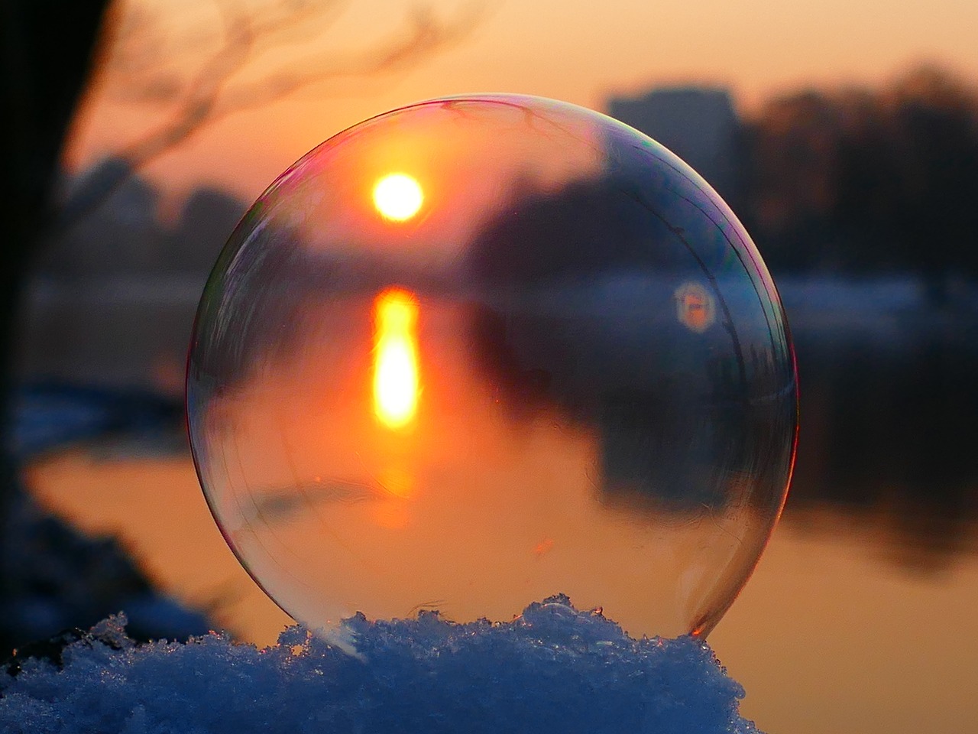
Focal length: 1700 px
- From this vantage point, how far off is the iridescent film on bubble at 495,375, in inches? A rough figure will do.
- 9 inches
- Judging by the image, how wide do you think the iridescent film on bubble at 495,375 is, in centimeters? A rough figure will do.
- 8 centimeters
